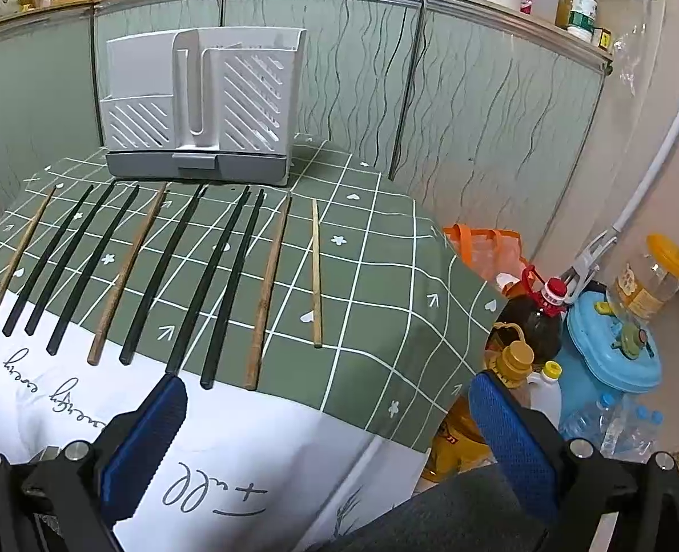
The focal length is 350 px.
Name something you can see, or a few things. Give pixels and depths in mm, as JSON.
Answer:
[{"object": "grey plastic utensil holder", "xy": [200, 104], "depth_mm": 332}, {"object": "green checked tablecloth", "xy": [386, 282], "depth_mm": 295}]

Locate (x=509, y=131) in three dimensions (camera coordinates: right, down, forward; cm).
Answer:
(38.1, -32.1, 67.0)

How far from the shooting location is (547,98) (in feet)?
1.97

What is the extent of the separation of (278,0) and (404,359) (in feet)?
2.49

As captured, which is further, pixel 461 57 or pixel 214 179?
pixel 461 57

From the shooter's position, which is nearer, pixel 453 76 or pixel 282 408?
pixel 282 408

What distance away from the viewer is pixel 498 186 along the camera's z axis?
75.8cm

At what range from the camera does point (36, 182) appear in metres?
0.35

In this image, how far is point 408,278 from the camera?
0.30 metres

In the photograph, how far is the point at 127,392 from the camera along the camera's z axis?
18.4 cm

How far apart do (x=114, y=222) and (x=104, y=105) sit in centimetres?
15.4

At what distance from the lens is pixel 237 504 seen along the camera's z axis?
16.1cm

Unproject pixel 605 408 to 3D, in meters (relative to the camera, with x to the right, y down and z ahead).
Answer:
(0.524, 0.256, 0.505)

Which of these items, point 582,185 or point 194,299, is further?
point 582,185

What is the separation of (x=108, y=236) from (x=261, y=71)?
225 millimetres

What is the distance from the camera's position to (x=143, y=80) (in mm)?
315

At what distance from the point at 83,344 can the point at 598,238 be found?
2.750 ft

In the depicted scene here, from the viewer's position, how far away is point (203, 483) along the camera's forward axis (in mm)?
157
